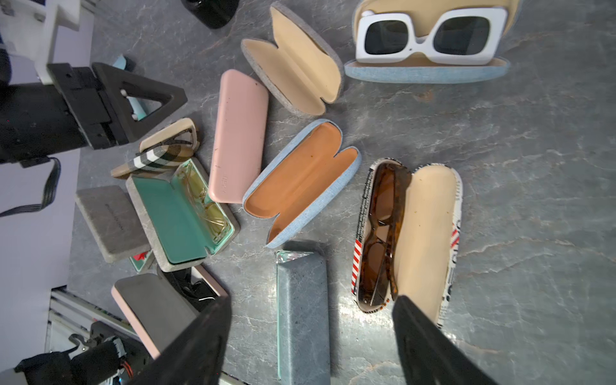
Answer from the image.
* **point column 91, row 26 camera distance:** 552 mm
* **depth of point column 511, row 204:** 225 mm
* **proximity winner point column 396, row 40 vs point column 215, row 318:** Point column 215, row 318
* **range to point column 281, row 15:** 296 mm
